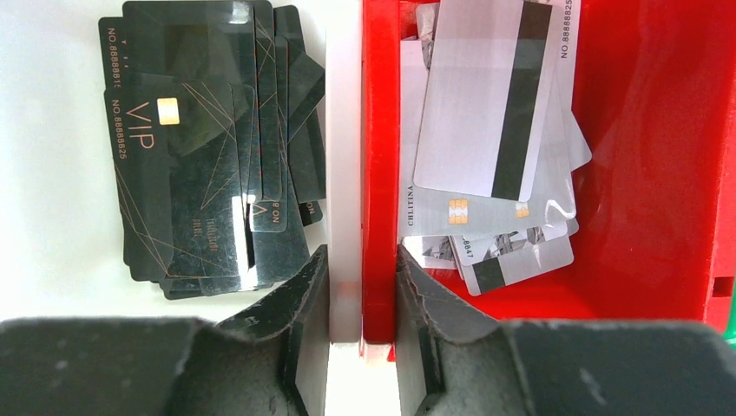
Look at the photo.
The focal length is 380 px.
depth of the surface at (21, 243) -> 18.9 centimeters.
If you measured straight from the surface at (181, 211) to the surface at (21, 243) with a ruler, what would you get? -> 9.7 centimeters.
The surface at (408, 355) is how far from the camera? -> 8.9 centimeters.
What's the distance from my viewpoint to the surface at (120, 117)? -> 16.1 centimeters.
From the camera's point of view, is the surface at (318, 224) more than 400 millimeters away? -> Nope.
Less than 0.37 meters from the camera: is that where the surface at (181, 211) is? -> Yep.
